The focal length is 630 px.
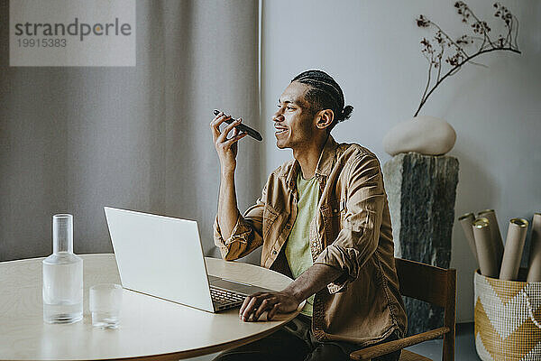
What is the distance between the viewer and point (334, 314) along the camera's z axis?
1.78 m

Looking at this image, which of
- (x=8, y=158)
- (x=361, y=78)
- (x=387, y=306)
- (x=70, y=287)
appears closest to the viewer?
(x=70, y=287)

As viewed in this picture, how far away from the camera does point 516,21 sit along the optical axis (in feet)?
11.2

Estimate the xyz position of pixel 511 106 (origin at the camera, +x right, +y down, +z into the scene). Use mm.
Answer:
(1339, -408, 3475)

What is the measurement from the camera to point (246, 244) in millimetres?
2039

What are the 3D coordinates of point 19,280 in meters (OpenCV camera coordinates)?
(-0.66, 0.26, 1.65)

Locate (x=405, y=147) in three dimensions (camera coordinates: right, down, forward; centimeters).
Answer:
(66, -16, 306)

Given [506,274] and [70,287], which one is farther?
[506,274]

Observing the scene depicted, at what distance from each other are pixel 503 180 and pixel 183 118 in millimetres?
1846

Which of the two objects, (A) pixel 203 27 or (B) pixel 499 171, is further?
(B) pixel 499 171

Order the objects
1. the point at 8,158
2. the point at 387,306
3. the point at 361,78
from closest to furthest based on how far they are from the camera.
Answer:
the point at 387,306 → the point at 8,158 → the point at 361,78

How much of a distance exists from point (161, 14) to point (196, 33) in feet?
0.56

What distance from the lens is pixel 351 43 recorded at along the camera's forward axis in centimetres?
314

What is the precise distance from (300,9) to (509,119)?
1.35m

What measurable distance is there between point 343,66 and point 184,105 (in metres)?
0.84

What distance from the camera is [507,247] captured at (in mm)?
2791

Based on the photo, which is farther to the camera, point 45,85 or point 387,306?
point 45,85

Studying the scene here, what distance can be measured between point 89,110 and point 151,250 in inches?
58.4

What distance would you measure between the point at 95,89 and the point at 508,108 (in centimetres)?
222

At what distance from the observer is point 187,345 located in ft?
3.83

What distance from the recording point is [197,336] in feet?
4.00

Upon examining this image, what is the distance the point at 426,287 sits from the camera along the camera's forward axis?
70.2 inches

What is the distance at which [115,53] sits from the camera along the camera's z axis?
2.76 meters
